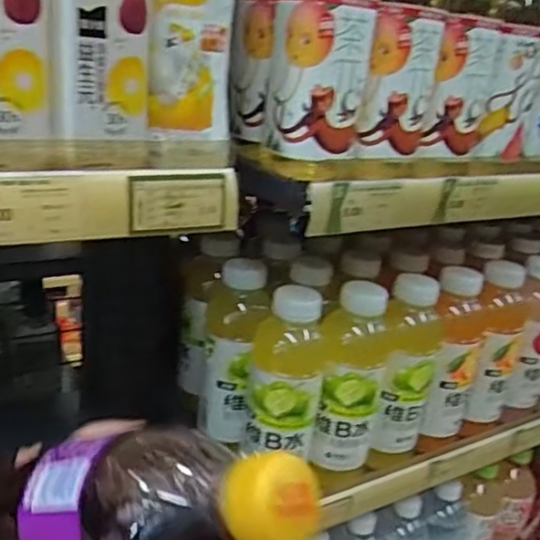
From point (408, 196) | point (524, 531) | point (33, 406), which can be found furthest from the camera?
point (524, 531)

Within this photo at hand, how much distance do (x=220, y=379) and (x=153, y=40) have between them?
0.32m

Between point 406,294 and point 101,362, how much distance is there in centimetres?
34.6

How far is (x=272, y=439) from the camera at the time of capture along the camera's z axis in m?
0.54

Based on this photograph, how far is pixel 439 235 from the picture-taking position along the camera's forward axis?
766mm

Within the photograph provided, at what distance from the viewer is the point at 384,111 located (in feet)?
1.51

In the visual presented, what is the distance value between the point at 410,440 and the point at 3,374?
0.46 metres

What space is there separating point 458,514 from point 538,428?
0.472 feet

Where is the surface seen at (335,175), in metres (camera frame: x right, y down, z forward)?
(0.049, -0.072, 0.474)

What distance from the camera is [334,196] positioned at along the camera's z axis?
45.4cm

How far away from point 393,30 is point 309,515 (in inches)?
13.92

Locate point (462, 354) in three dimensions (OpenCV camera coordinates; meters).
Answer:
(0.192, 0.085, 0.630)

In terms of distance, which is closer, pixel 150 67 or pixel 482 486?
pixel 150 67

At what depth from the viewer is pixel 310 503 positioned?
19.9cm

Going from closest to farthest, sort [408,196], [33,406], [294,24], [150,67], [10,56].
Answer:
[10,56]
[150,67]
[294,24]
[408,196]
[33,406]

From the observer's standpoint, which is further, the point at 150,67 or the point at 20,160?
the point at 150,67

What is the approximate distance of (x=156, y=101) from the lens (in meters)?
0.38

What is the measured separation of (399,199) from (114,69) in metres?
0.24

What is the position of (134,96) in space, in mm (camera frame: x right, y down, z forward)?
(-78, -101, 360)

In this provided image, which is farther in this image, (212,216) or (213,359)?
(213,359)

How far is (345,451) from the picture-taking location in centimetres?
58.0

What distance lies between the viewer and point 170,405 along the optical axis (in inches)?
28.03

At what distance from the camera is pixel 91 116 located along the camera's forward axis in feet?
1.15
